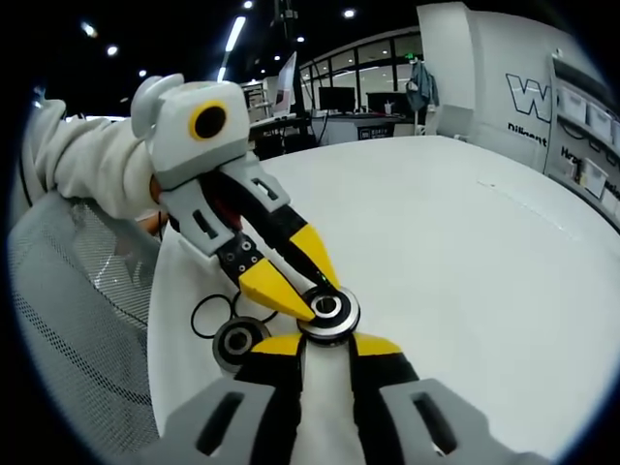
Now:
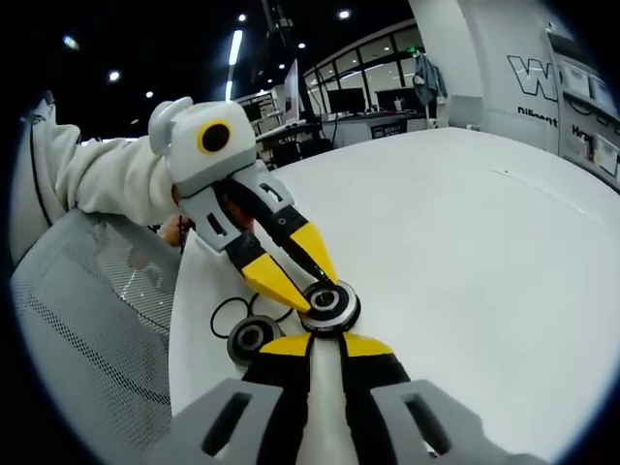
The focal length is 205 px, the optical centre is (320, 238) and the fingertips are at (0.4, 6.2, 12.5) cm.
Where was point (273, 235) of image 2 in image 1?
[265, 236]
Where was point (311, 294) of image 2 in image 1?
[311, 300]
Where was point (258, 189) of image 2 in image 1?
[249, 184]
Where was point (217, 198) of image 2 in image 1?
[203, 192]
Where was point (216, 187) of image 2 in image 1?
[202, 180]
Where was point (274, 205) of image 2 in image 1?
[269, 204]
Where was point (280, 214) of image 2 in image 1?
[277, 214]
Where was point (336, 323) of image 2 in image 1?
[339, 331]
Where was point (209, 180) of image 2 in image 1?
[196, 171]
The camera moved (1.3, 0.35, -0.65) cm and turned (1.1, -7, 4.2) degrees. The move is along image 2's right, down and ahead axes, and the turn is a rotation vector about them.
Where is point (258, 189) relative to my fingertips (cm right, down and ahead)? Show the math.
Same point in image 1: (249, 184)
Lens distortion: too large to triangulate
Estimated depth ≈ 15.2 cm
Right of the camera ≈ -4.9 cm
Down from the camera ≈ -3.8 cm
Offset = (right, down, depth) − fingertips = (-4.9, -3.8, 15.2) − (0.4, 6.2, 12.5) = (-5.3, -10.0, 2.7) cm
Would the fingertips close on that exact spot? no
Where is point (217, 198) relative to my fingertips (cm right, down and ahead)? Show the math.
Same point in image 1: (203, 192)
Lens distortion: too large to triangulate
Estimated depth ≈ 14.2 cm
Right of the camera ≈ -8.0 cm
Down from the camera ≈ -3.1 cm
Offset = (right, down, depth) − fingertips = (-8.0, -3.1, 14.2) − (0.4, 6.2, 12.5) = (-8.4, -9.3, 1.7) cm
Would the fingertips close on that exact spot? no
